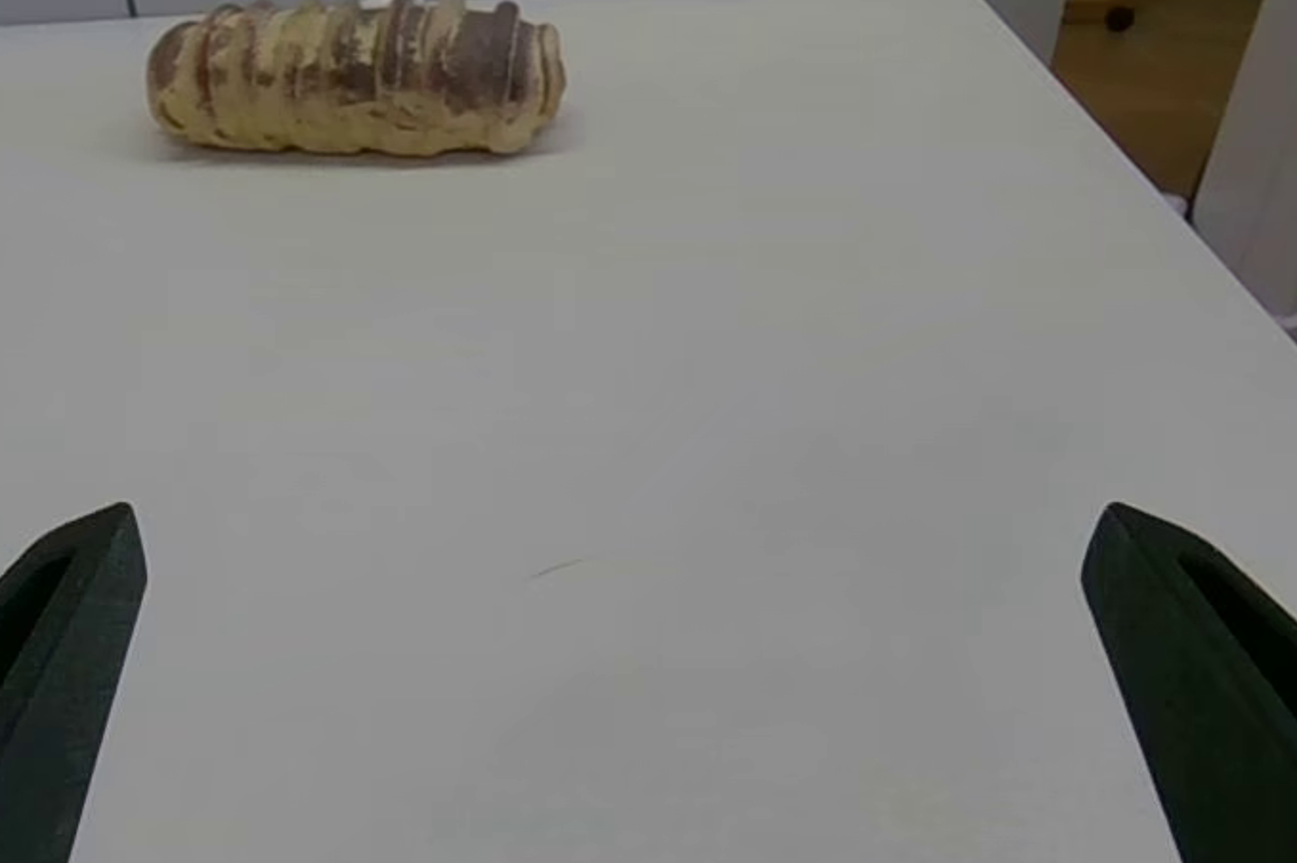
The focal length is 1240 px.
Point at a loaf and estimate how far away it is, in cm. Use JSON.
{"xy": [356, 77], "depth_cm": 44.2}
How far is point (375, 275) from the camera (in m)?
0.41
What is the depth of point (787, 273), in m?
0.39
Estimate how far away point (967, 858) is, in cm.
22.7
